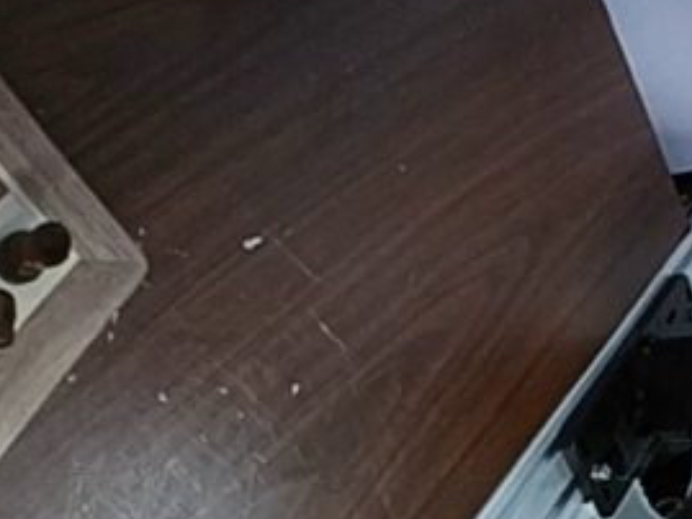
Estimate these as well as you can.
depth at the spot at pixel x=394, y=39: 17.3in
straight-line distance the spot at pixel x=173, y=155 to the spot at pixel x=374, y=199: 4.3in
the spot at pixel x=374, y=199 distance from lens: 16.3in
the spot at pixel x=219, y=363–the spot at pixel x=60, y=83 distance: 5.0in
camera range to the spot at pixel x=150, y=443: 12.5in
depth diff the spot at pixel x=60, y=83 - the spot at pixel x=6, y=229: 1.8in
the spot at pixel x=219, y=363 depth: 13.6in
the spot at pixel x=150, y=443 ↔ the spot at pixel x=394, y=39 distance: 9.4in
